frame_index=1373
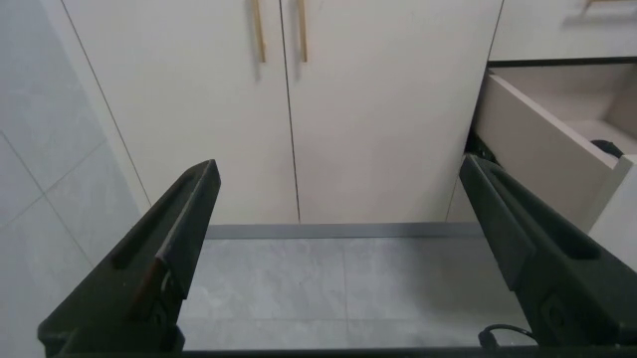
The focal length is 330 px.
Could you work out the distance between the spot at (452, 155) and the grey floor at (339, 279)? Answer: 46 centimeters
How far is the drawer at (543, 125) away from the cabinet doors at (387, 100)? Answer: 30 centimeters
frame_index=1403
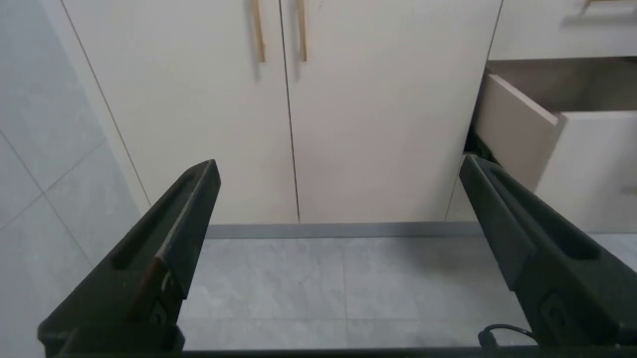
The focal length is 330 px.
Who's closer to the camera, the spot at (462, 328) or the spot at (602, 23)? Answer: the spot at (602, 23)
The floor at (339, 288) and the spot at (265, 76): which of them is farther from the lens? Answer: the floor at (339, 288)
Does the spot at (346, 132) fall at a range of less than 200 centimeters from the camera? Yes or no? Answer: yes
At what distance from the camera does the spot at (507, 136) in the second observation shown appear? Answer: 64 centimeters
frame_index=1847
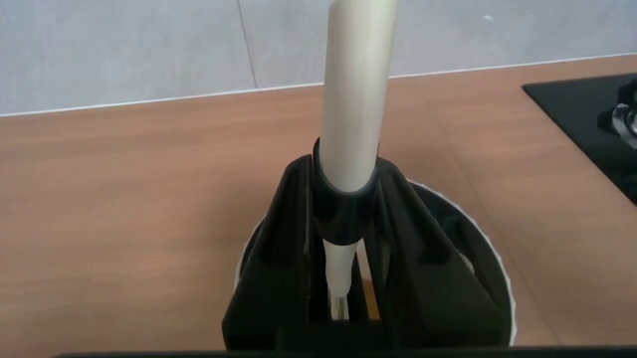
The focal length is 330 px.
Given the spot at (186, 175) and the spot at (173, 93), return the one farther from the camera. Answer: the spot at (173, 93)
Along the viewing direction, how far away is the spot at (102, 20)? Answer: 54 centimeters
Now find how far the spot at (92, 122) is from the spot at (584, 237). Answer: 81 centimeters
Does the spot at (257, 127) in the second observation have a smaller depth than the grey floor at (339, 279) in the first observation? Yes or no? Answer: yes
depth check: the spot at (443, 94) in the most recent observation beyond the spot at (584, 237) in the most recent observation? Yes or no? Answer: yes
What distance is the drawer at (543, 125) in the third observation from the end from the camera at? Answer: 54 centimeters
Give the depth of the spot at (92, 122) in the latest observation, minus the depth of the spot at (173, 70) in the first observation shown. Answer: -10 centimeters
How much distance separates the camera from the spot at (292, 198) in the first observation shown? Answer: 90 centimeters
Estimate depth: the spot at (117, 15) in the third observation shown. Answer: 54 centimeters
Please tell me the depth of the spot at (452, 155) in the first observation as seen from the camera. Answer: 81 centimeters
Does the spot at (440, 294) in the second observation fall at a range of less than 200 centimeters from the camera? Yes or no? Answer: yes
